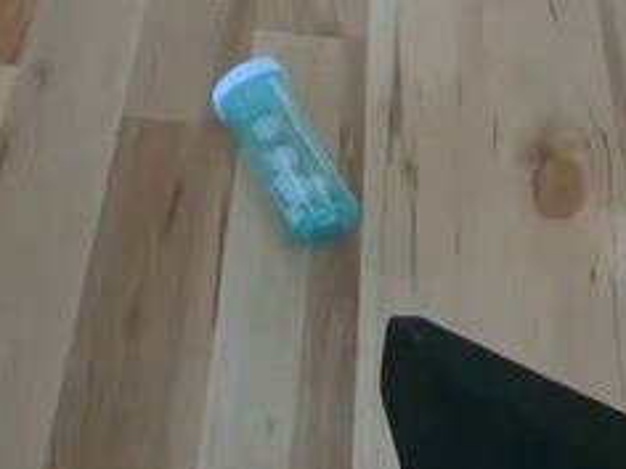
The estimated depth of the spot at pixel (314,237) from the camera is 29.1 cm.
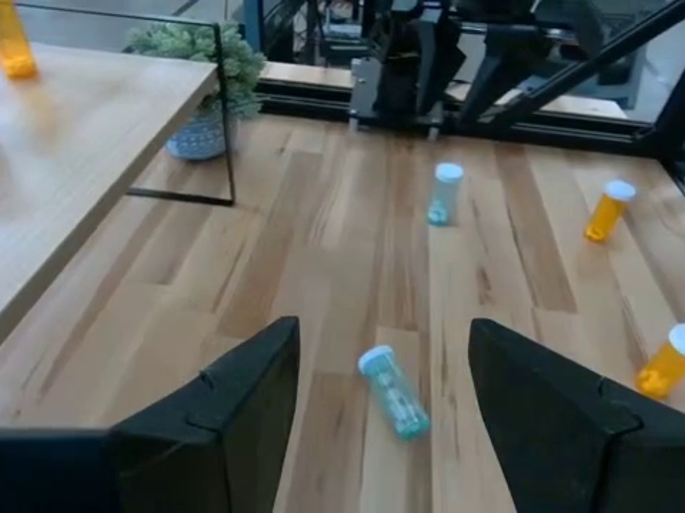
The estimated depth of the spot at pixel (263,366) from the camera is 7.7 cm.
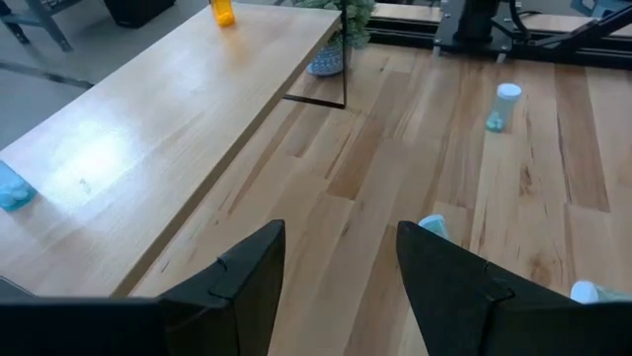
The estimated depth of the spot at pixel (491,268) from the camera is 7.2 cm.
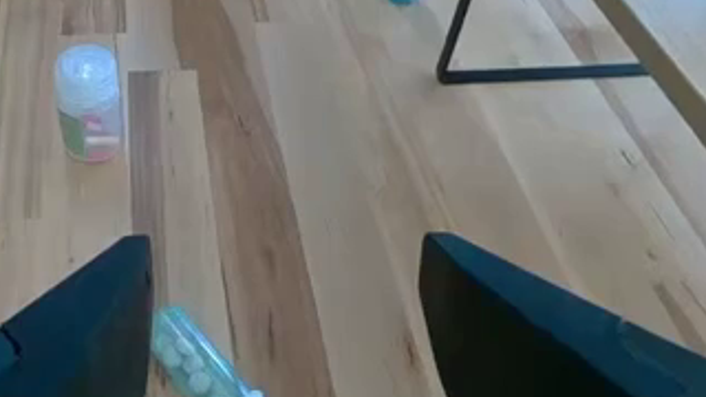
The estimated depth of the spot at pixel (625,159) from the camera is 46.3 cm.
